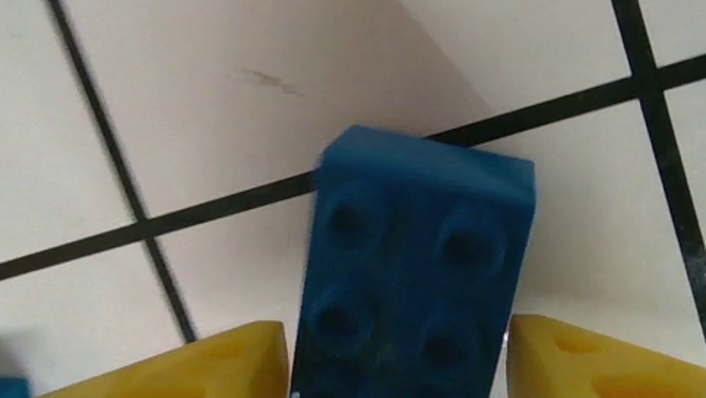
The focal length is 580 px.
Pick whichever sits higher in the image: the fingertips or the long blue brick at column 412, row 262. the long blue brick at column 412, row 262
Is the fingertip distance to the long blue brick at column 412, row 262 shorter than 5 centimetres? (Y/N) Y
